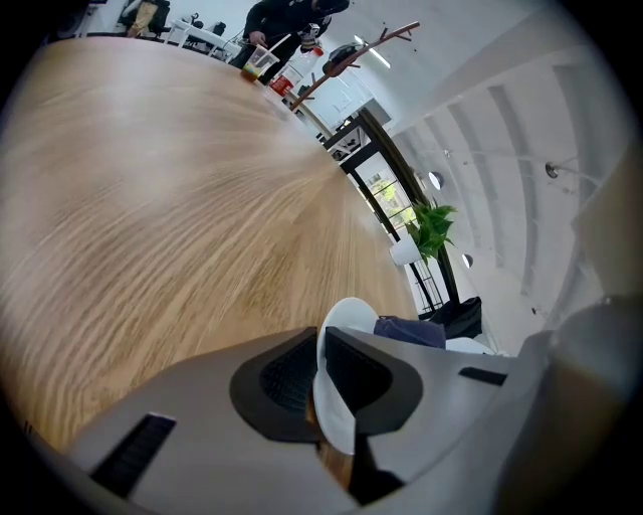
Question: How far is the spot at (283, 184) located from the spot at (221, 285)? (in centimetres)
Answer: It's about 14.5 cm.

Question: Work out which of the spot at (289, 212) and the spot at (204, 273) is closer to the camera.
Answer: The spot at (204, 273), I think.

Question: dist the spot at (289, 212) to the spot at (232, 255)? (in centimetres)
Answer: It comes to 8.7 cm.

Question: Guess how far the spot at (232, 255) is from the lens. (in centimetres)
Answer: The depth is 8.9 cm.

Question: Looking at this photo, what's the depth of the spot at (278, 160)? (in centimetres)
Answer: Somewhere near 19.5 cm.

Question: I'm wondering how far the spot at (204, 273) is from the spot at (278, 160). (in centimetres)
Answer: About 19.2 cm, straight-line.

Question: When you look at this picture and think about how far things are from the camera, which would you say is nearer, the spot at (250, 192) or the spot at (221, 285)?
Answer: Pretty sure it's the spot at (221, 285).

